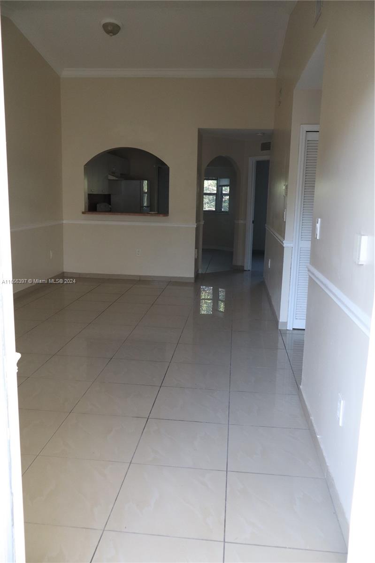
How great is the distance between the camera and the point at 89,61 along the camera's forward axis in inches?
235

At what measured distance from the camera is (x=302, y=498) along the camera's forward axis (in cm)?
187

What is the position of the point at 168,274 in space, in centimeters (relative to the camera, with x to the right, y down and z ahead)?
(-30, -10, 668)

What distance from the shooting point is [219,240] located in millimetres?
11023

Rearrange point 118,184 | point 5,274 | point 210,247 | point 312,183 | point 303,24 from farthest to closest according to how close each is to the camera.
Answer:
1. point 210,247
2. point 118,184
3. point 312,183
4. point 303,24
5. point 5,274

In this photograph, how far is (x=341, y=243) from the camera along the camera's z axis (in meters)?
1.89

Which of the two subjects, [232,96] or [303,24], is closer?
[303,24]

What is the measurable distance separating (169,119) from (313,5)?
3552mm

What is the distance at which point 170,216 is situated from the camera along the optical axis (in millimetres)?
6512

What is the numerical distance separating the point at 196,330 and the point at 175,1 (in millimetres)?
3243

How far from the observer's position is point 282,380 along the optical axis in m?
3.11

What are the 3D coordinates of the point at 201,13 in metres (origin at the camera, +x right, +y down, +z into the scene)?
(0.15, -2.91, 4.70)

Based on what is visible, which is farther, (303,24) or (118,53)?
(118,53)

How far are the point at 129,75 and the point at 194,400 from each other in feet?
16.7

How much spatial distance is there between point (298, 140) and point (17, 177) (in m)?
3.21

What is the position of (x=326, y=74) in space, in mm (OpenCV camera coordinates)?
(757, -1126, 2359)

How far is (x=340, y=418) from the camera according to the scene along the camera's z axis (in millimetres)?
1805

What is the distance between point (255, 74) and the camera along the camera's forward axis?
233 inches

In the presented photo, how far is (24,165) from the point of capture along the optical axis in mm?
5289

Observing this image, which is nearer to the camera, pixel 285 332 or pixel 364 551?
pixel 364 551

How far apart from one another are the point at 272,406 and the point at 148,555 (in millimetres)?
1349

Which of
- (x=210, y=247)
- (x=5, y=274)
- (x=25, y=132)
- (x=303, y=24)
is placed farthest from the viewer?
(x=210, y=247)

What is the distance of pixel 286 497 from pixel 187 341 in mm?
2092
